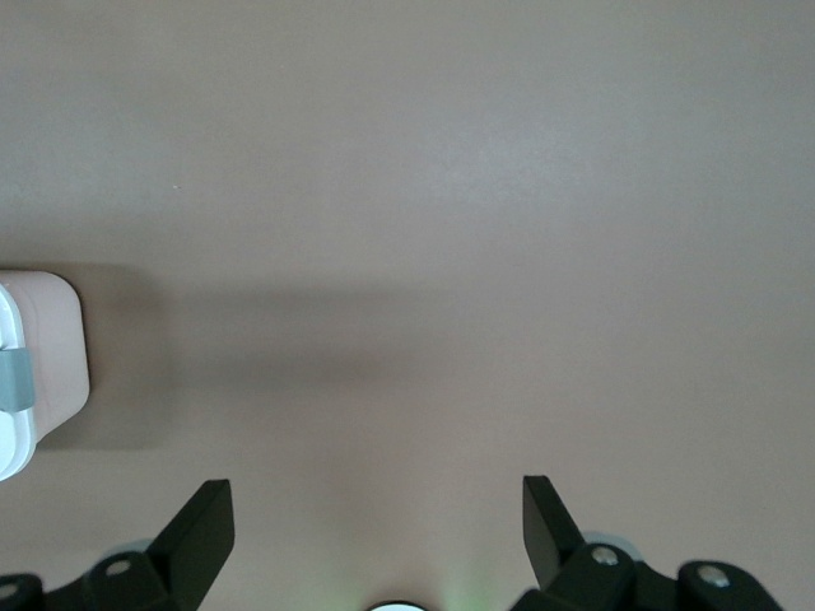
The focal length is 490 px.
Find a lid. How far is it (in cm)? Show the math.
Location: (18, 432)
Endpoints: (18, 309), (18, 470)
Apparent size = 470 − 309 = 161 px
Physical size ≈ 17.3 cm
Depth = focal length × physical size ÷ apparent size = 490 × 17.3 ÷ 161 = 52.7 cm
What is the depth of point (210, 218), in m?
0.611
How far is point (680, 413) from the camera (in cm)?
63.8
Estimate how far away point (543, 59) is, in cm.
56.5
